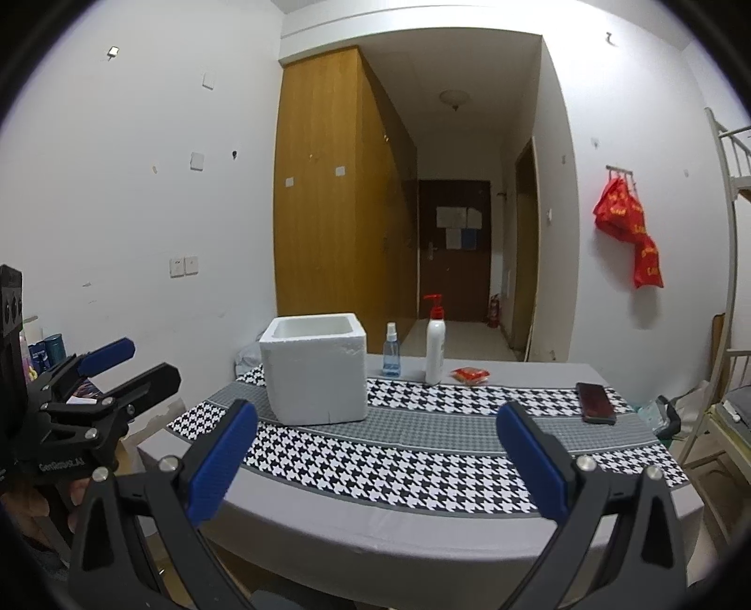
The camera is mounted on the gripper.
- How wide is the white foam box, so I know how far to open the claw in centimetres?
- Somewhere near 17.2 cm.
- What's farther from the viewpoint: the white pump bottle near x=435, y=342 or the table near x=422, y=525?
- The white pump bottle sits farther back.
- Please compare the spray bottle near x=390, y=350 and the white foam box and say which is nearer to the camera.
- The white foam box.
- Ranking the houndstooth runner and the small red packet by distance from the camera, which comes out farther?
- The small red packet is the more distant one.
